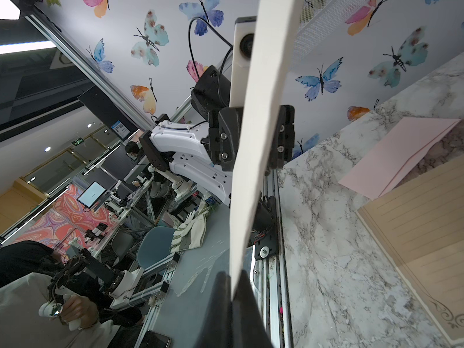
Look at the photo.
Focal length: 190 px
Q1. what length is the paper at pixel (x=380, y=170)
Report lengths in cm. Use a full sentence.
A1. A ruler laid along the paper at pixel (x=380, y=170) would read about 22.1 centimetres.

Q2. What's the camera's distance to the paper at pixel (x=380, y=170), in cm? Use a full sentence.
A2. Relative to the camera, the paper at pixel (x=380, y=170) sits at a depth of 43.4 centimetres.

